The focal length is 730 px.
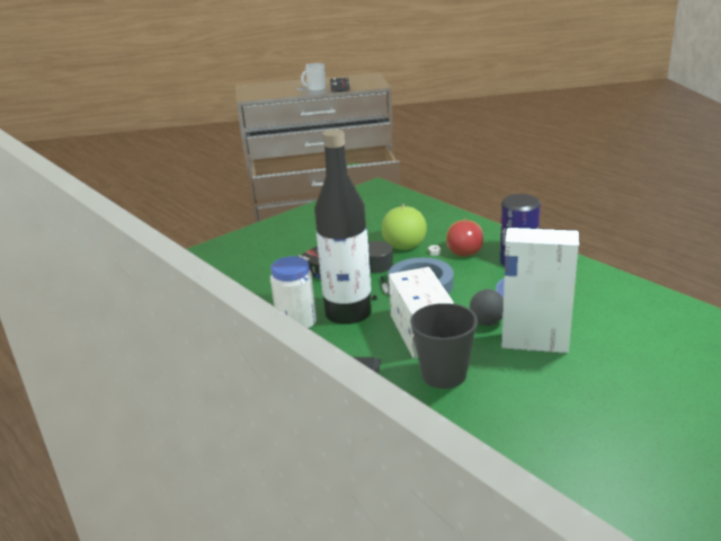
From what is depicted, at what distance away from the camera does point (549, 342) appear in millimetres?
1053

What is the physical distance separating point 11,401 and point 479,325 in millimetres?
1519

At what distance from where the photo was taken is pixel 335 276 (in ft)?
3.679

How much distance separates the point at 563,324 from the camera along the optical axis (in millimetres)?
1033

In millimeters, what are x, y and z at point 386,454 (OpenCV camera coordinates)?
(15, 102, 407)

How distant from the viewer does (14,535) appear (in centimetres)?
166.6

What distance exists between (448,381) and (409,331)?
10.6cm

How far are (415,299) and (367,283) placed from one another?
0.362ft

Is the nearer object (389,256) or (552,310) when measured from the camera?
(552,310)

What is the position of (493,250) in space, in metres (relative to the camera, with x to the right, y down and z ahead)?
(0.246, -0.036, 1.346)

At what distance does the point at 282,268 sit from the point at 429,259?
29.2 centimetres

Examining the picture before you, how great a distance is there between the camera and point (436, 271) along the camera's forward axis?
1267mm

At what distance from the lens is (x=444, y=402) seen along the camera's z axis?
97.8 cm

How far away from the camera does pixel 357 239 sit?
109.8 cm

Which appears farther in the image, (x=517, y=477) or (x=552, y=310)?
(x=552, y=310)

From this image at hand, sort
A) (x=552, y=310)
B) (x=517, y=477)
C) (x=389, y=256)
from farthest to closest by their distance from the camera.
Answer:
(x=389, y=256), (x=552, y=310), (x=517, y=477)

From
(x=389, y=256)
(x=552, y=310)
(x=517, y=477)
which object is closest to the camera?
(x=517, y=477)

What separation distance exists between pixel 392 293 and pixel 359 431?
717 millimetres

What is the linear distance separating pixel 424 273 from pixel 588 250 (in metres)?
1.680

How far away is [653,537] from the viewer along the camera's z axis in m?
0.761

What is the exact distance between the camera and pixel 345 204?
1070mm

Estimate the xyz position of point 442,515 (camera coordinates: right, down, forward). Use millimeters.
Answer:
(43, 129, 384)

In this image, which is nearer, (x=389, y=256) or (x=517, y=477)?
(x=517, y=477)
